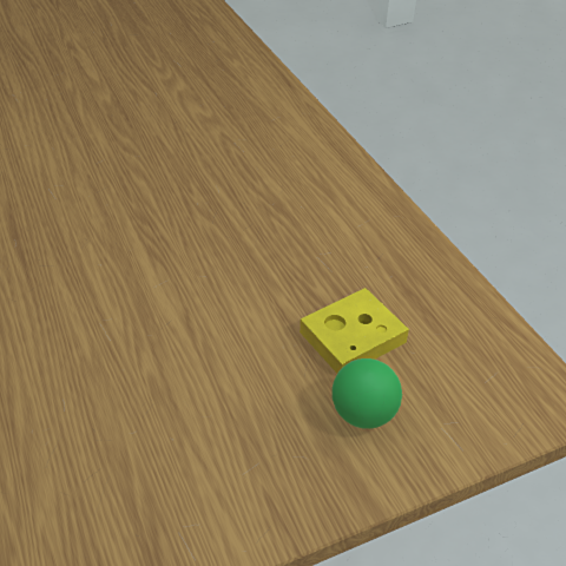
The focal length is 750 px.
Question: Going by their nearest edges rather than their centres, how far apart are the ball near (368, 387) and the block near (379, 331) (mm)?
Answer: 18 mm

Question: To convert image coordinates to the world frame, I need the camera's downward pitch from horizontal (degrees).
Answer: 44 degrees

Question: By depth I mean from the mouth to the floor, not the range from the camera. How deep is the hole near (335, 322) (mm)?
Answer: 8 mm

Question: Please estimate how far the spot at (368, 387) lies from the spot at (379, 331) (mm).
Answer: 121 mm

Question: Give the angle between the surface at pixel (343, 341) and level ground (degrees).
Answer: 1 degree

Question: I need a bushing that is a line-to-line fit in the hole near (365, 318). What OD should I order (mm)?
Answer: 16 mm

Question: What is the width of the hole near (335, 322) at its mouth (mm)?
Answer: 23 mm

